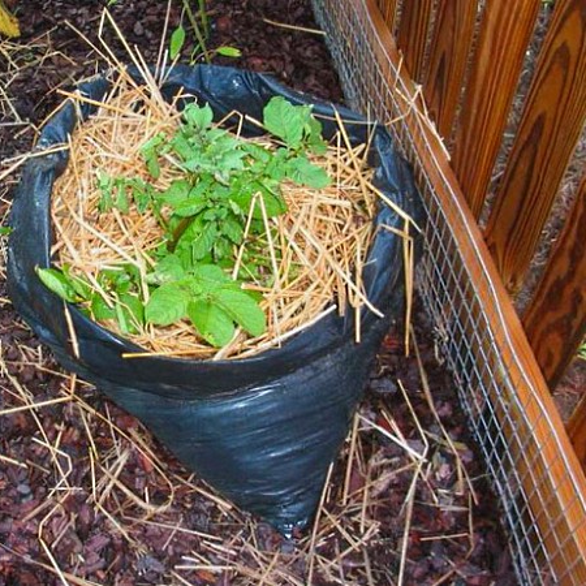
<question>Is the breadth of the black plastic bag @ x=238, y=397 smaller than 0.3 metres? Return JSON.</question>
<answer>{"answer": false}</answer>
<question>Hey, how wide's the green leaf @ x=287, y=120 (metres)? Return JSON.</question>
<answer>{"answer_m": 0.04}</answer>
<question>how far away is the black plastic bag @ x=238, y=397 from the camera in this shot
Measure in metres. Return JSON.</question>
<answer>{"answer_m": 1.30}</answer>
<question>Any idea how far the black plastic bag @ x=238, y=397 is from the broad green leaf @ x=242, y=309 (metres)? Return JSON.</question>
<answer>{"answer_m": 0.10}</answer>
